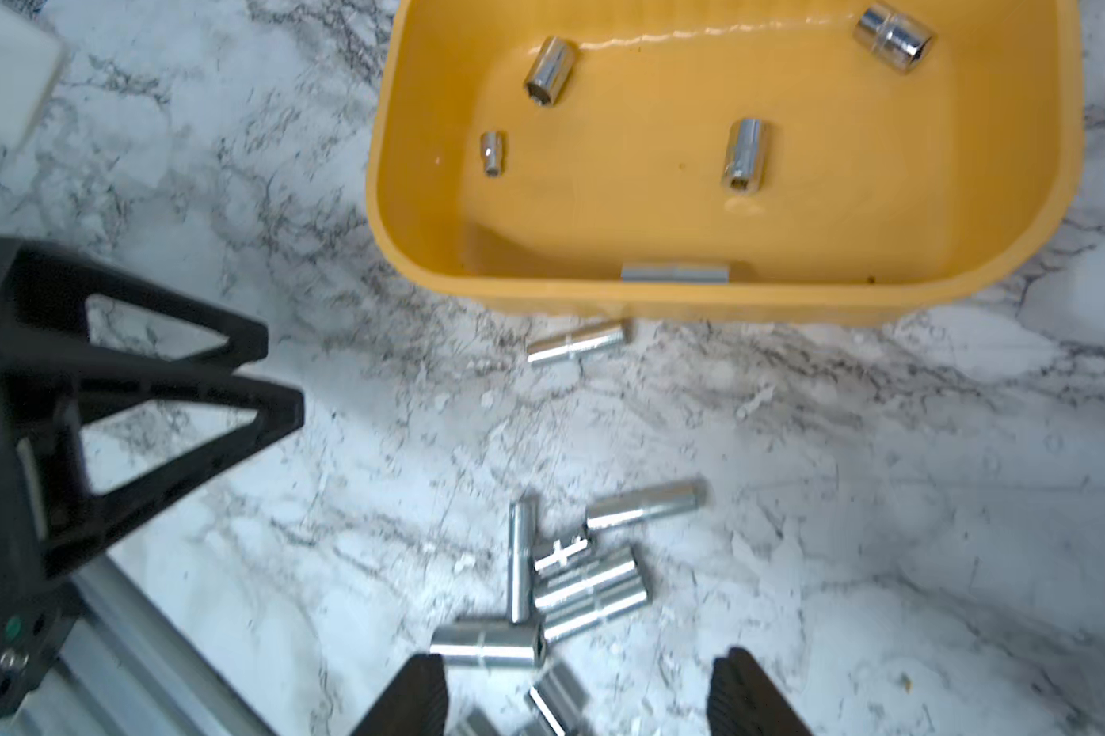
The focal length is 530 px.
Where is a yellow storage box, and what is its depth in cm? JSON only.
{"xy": [1034, 170], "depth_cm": 16.4}
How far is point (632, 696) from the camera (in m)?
0.220
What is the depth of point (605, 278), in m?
0.257
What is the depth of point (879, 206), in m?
0.231
